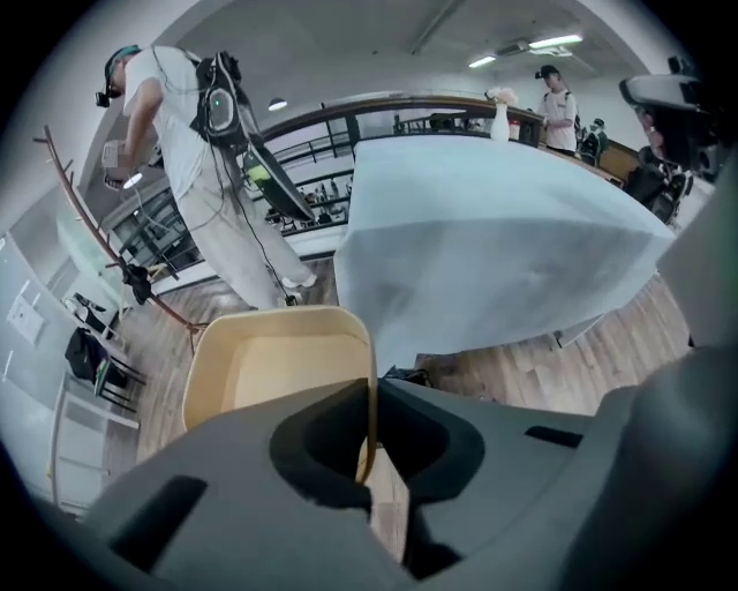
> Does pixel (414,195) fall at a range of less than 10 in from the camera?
yes
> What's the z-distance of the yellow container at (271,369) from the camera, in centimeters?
The camera is 13.9 cm from the yellow container at (271,369).
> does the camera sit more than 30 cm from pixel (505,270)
no
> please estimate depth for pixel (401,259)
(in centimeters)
12.3 cm or so.
